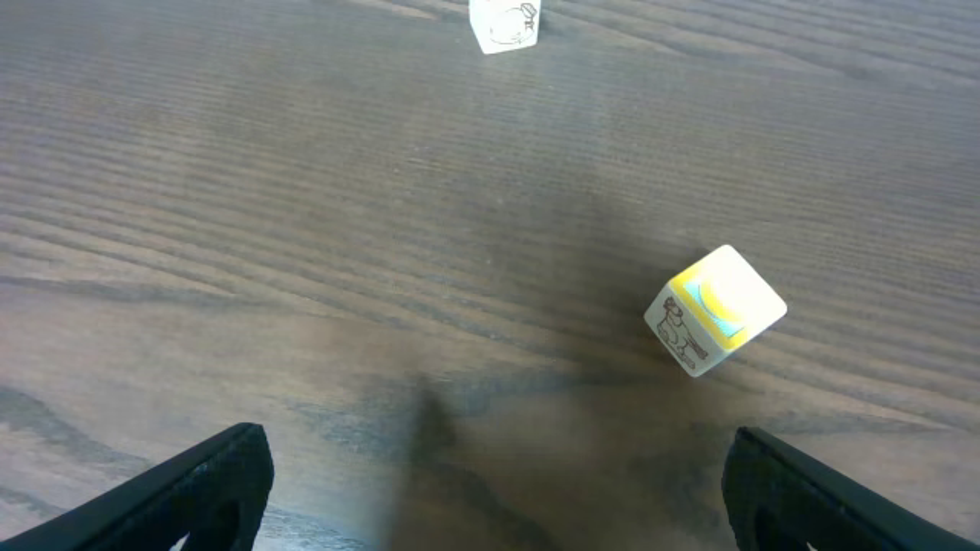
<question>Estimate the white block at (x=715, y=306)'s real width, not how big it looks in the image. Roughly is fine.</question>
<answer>Best guess: 4 cm.</answer>
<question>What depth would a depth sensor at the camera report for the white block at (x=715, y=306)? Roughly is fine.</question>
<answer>Its depth is about 16 cm.</answer>
